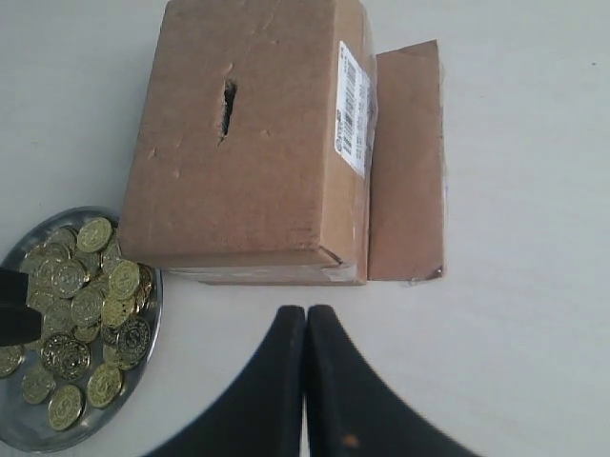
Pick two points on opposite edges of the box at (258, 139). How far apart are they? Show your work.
Real size: about 15.2 cm
Edges: (139, 132), (370, 146)
Size in the image = sqrt((370 - 139)^2 + (146 - 132)^2) = 231 px
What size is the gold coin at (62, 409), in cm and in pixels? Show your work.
Real size: about 3.5 cm
Edges: (49, 423), (80, 392)
Size in the image = sqrt((80 - 49)^2 + (423 - 392)^2) = 44 px
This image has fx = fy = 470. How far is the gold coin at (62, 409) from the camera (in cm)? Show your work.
Depth = focal length * real size / size in the image = 470 * 3.5 / 44 = 37.4 cm
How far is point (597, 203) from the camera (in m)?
0.296
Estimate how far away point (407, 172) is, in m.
0.343
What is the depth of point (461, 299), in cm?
30.4
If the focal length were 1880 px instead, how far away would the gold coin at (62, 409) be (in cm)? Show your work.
Depth = focal length * real size / size in the image = 1880 * 3.5 / 44 = 149.5 cm
